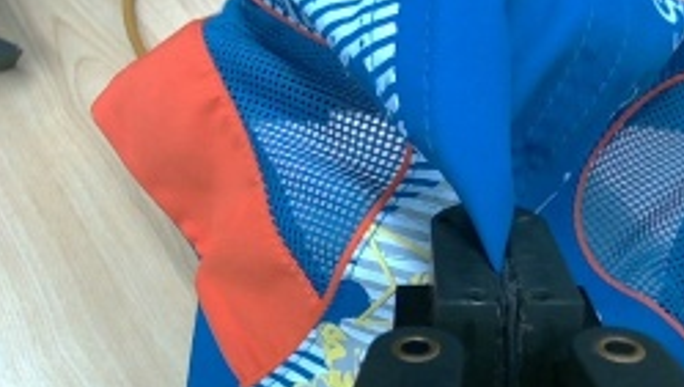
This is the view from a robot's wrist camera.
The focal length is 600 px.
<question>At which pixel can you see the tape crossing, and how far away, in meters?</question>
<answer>This image doesn't seem to have a tape crossing in it.</answer>
<question>does the camera sit more than 0.2m from pixel (x=657, y=319)</question>
<answer>no</answer>
